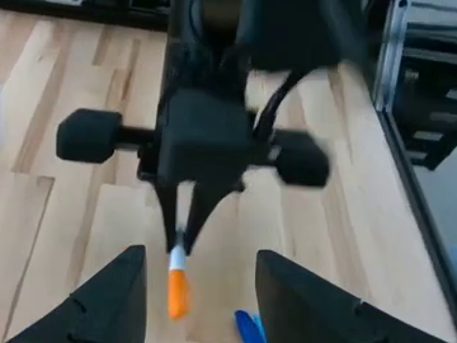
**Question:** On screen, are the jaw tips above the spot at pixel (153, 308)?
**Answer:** Yes.

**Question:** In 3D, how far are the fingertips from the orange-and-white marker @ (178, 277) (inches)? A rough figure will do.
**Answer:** Approximately 8 inches.

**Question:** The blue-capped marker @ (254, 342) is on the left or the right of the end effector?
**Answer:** Right.

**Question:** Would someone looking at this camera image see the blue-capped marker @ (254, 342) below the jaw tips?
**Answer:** Yes.

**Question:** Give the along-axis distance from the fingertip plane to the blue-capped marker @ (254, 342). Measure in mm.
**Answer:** Approximately 157 millimetres.

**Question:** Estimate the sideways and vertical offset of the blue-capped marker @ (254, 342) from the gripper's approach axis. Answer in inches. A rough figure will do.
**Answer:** Right by 2 inches, down by 6 inches.

